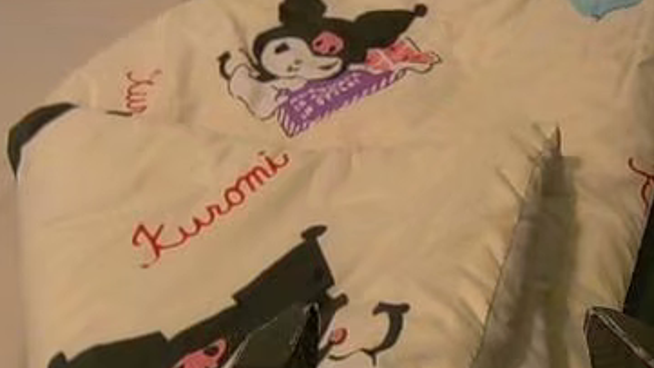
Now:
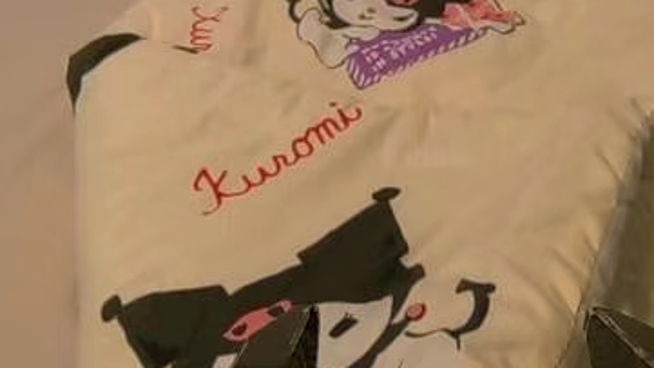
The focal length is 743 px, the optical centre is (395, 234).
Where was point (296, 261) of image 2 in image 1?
[231, 303]
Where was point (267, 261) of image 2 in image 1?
[203, 305]
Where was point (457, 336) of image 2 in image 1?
[373, 354]
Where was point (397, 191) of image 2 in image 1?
[324, 228]
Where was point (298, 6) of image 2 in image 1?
[228, 64]
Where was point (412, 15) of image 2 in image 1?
[336, 63]
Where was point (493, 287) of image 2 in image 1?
[407, 306]
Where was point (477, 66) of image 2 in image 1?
[398, 105]
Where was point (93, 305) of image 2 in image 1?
[40, 364]
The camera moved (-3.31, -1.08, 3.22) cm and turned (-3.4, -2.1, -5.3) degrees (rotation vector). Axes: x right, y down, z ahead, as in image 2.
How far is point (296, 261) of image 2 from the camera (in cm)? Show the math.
Same point in image 1: (231, 303)
Lens distortion: small
With the camera's turn undone = (231, 303) rotated by (3.4, 2.1, 5.3) degrees = (256, 244)
Parallax in x = 256 - 296 = -40 px
Pixels from centre = 256 - 395 = -139 px
Depth = (focal length * move right - pixels from centre * move ahead) / parallax = (743 * (-3.31) - (-139) * 3.22) / (-40) = (-2459.33 - (-447.58)) / (-40) = -2011.75 / (-40) = 50.3 cm
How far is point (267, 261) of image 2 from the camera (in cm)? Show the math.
Same point in image 1: (203, 305)
Lens distortion: small
With the camera's turn undone = (203, 305) rotated by (3.4, 2.1, 5.3) degrees = (229, 244)
Parallax in x = 229 - 267 = -38 px
Pixels from centre = 229 - 395 = -166 px
Depth = (focal length * move right - pixels from centre * move ahead) / parallax = (743 * (-3.31) - (-166) * 3.22) / (-38) = (-2459.33 - (-534.52)) / (-38) = -1924.81 / (-38) = 50.7 cm
